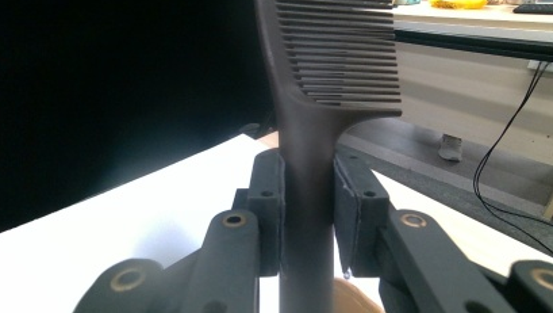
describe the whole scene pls Two dark gripper fingers are closed around the handle of a dark grey comb in the middle of the view. Behind it is a bright white surface, with a very dark area on the left. On the right there's a pale desk with a yellow item on top and black cables hanging below.
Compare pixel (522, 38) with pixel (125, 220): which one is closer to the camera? Pixel (125, 220) sits closer.
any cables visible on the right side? Yes, black cables hang down on the right.
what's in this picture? A robot gripper is holding a dark comb upright by its handle above a white surface.
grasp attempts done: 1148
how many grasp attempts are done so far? 1148 grasp attempts
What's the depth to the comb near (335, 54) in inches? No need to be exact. That's 4 in.
